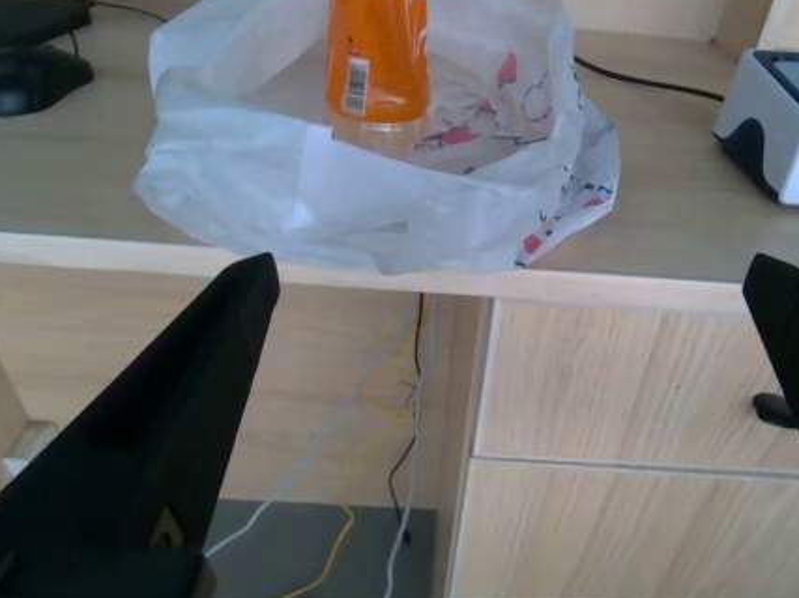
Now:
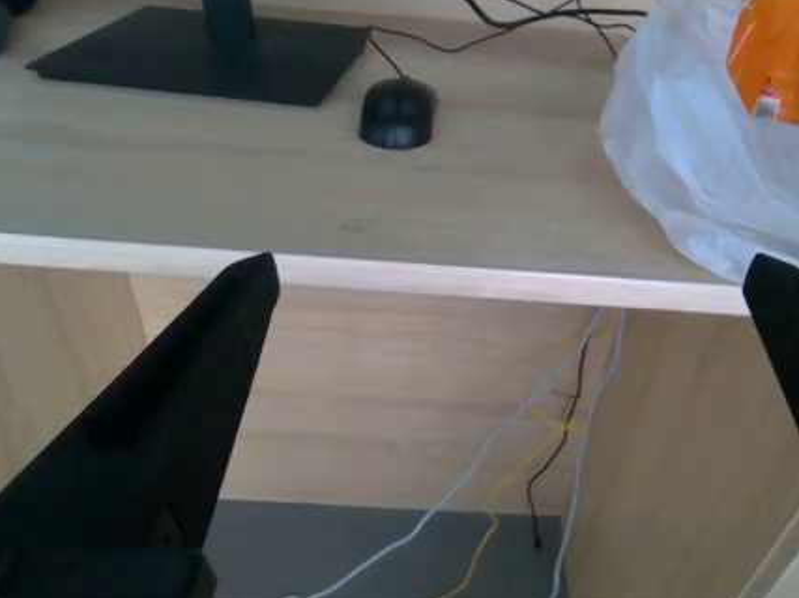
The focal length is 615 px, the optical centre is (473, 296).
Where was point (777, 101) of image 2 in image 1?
[365, 62]
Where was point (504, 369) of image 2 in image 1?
[342, 358]
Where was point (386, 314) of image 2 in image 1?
hidden
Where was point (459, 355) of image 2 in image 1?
[295, 344]
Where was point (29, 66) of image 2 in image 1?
out of view
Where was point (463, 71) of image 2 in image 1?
hidden
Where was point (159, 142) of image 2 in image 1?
out of view
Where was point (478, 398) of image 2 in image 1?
[323, 388]
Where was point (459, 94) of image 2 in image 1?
[142, 66]
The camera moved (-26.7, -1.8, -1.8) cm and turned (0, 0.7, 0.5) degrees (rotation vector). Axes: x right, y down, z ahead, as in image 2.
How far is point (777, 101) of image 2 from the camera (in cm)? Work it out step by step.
Match in image 1: (365, 62)
Lens distortion: small
Without the rotation = (365, 62) rotated by (0, -0.7, -0.5) degrees = (355, 62)
Disparity in x = 355 - 777 = -422 px
Pixels from centre = 355 - 473 = -118 px
Depth = (focal length · move right - pixels from centre · move ahead) / disparity = (615 · (-26.7) - (-118) · (-1.8)) / (-422) = (-16420.5 - 212.4) / (-422) = -16632.9 / (-422) = 39.4 cm
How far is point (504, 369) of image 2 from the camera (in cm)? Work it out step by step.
Match in image 1: (342, 358)
Lens distortion: small
Without the rotation = (342, 358) rotated by (0, -0.7, -0.5) degrees = (335, 359)
Disparity in x = 335 - 504 = -169 px
Pixels from centre = 335 - 473 = -138 px
Depth = (focal length · move right - pixels from centre · move ahead) / disparity = (615 · (-26.7) - (-138) · (-1.8)) / (-169) = (-16420.5 - 248.4) / (-169) = -16668.9 / (-169) = 98.6 cm
